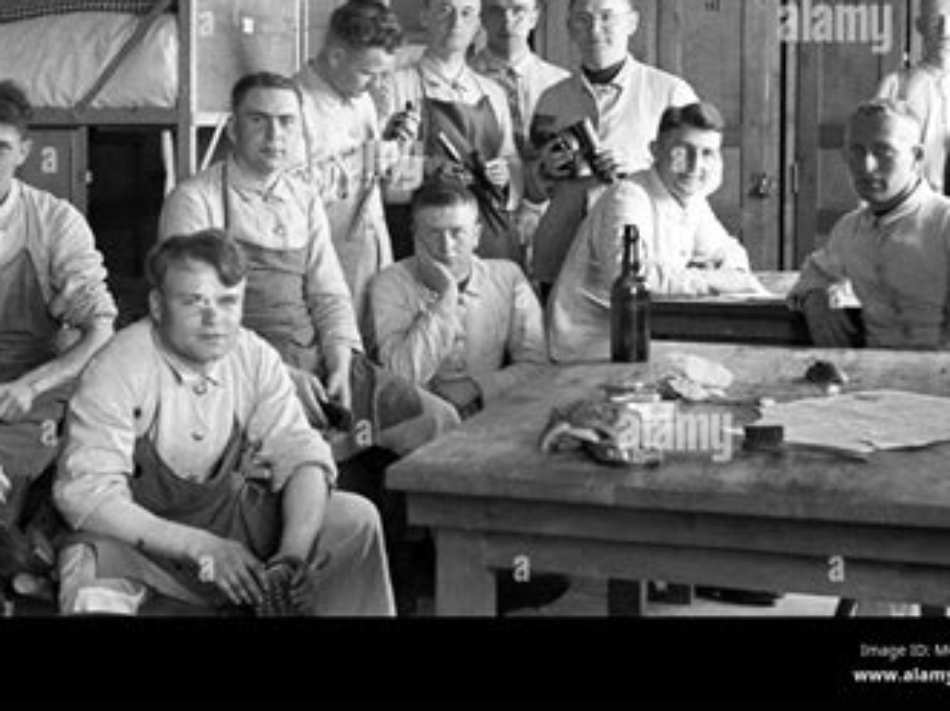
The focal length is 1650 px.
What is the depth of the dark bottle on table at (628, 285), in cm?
242.7
